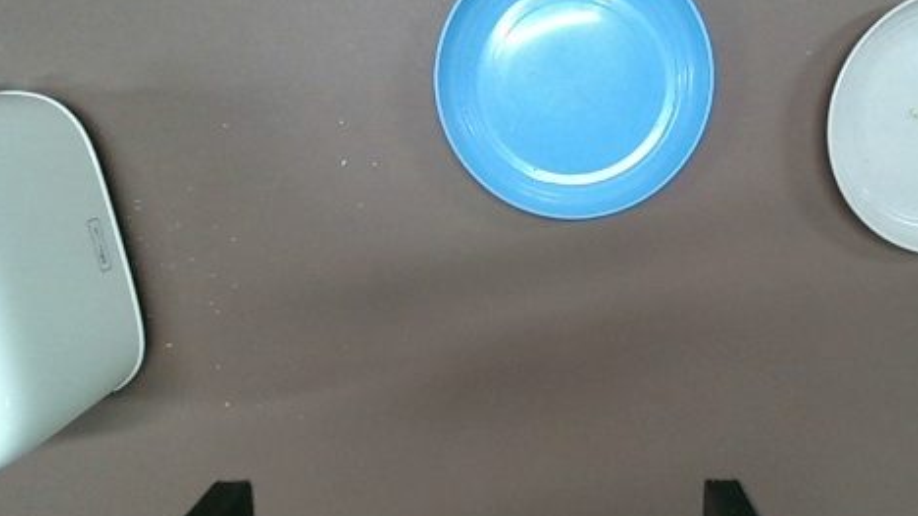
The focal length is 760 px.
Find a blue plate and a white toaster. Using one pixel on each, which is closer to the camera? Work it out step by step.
Blue plate: at (573, 73), depth ≈ 55.3 cm
White toaster: at (2, 201), depth ≈ 44.1 cm
Depths: 44.1 < 55.3
Answer: white toaster
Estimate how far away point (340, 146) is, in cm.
56.4
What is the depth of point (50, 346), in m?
0.456
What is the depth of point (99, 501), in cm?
60.3
